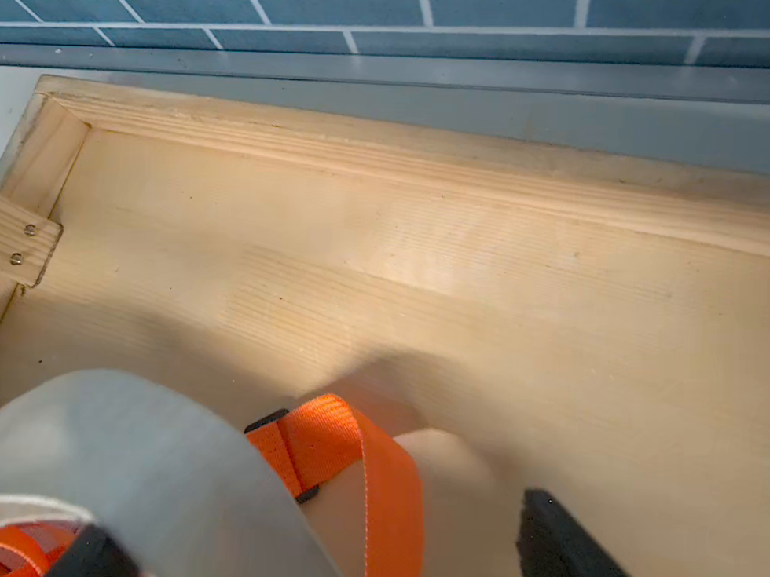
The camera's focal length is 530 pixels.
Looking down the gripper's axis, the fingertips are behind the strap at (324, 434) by 12.5 centimeters.
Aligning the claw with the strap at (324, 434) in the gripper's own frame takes 0.4 centimeters to the right and 11.9 centimeters down.
